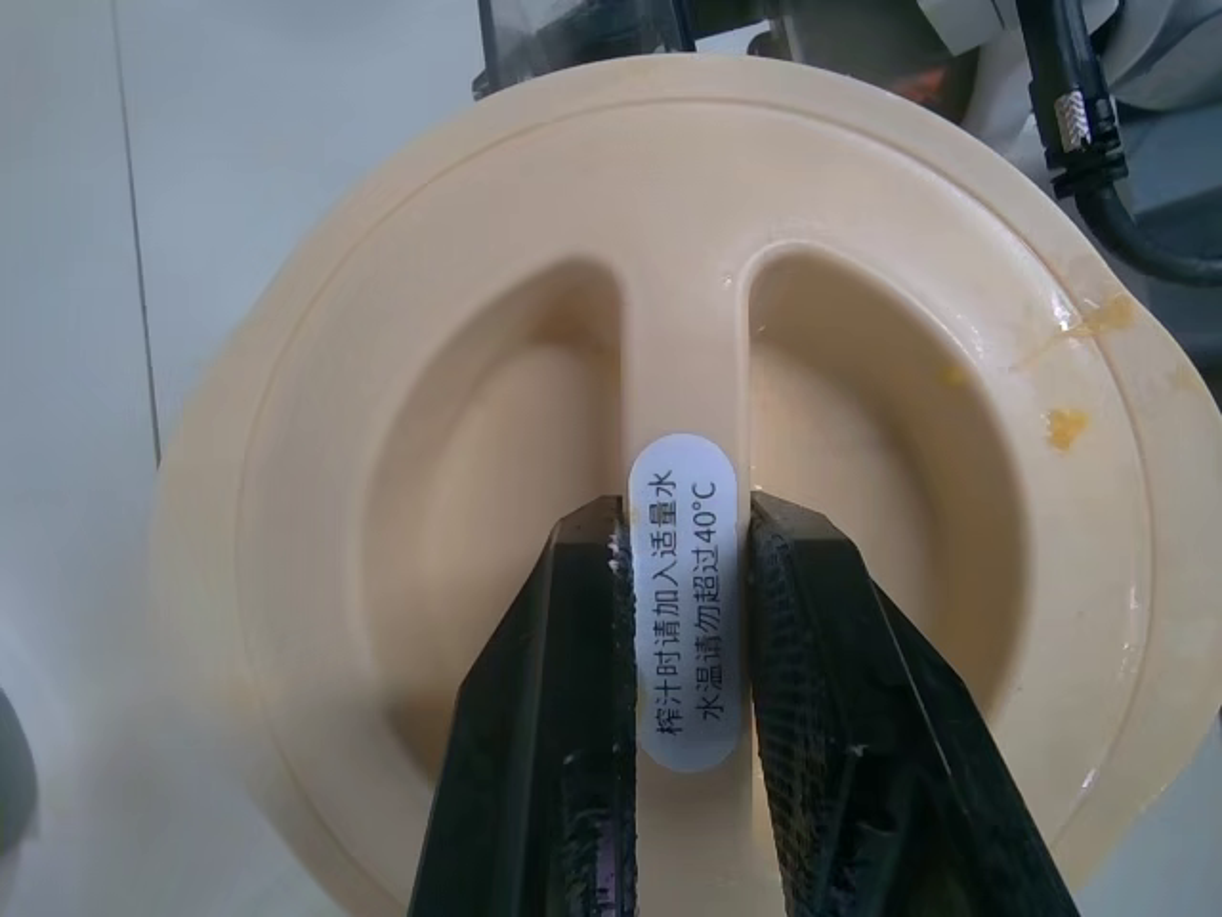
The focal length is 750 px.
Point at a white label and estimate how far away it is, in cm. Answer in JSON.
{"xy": [680, 482], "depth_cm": 9.1}
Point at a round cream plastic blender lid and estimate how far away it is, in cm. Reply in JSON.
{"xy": [757, 256], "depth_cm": 9.7}
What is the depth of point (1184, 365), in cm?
9.5
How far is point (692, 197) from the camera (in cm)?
9.8
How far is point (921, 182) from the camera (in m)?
0.10
